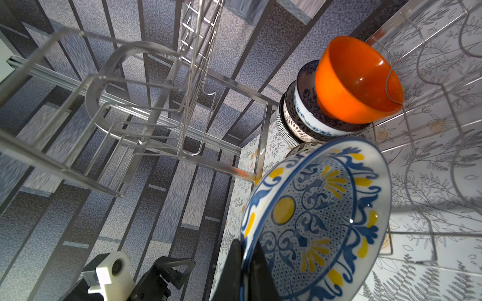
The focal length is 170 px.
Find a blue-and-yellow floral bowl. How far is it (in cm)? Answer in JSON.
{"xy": [317, 214], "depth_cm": 14.6}
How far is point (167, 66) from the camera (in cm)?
52.7
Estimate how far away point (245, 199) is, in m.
0.624
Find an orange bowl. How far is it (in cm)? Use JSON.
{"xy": [354, 69], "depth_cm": 23.4}
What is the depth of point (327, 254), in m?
0.136
